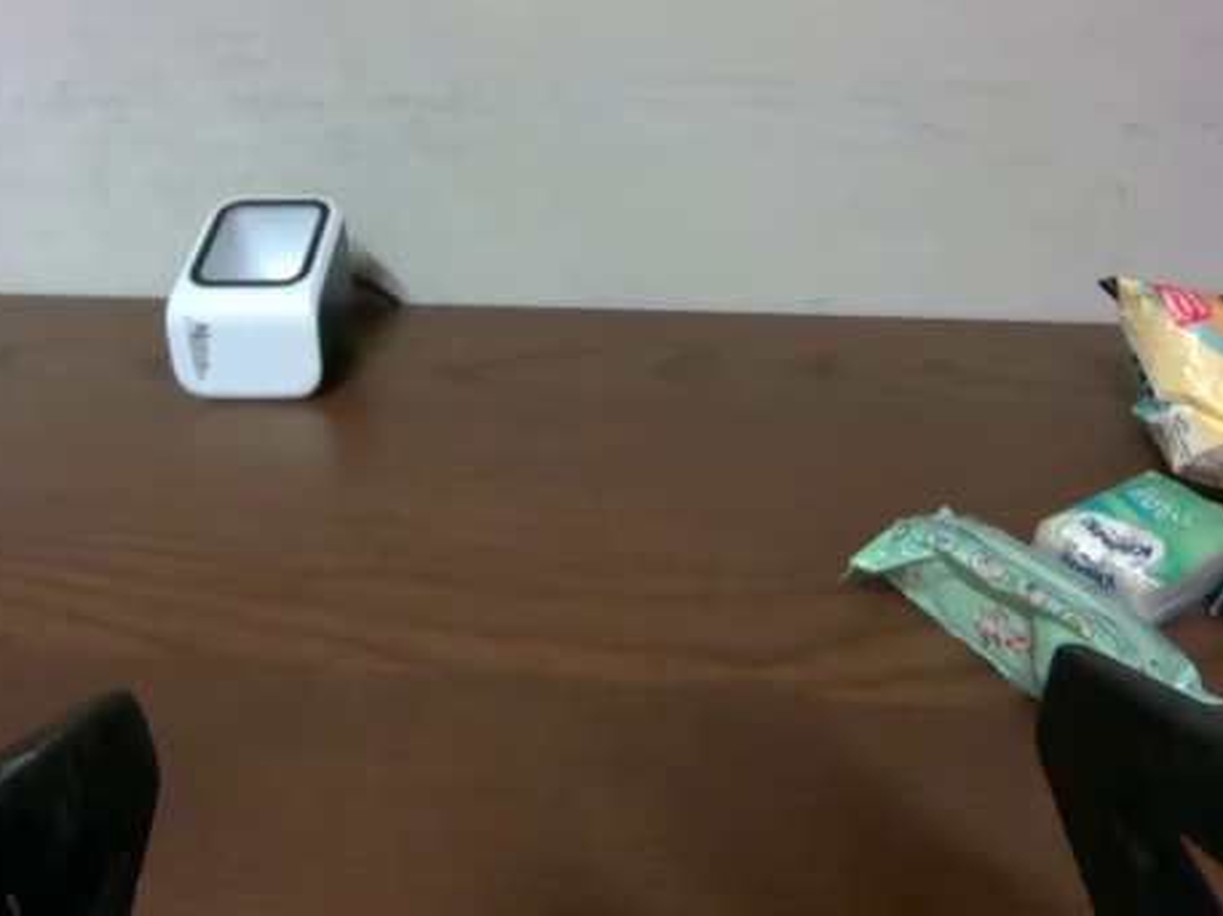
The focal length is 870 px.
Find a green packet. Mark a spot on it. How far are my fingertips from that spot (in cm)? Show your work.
Where the fingertips would meet: pixel (571, 749), depth ~ 9.5 cm
Green packet: pixel (999, 593), depth ~ 30.3 cm
Forward = object depth - fingertip depth = 30.3 - 9.5 = 20.8 cm
Right of the fingertips ~ 15.0 cm
Down from the fingertips ~ 2.2 cm
Distance = sqrt(forward**2 + right**2 + down**2) = sqrt(20.8**2 + 15.0**2 + 2.2**2) = 25.7 cm
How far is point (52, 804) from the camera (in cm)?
7.3
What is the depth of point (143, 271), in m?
0.64
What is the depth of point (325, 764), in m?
0.29
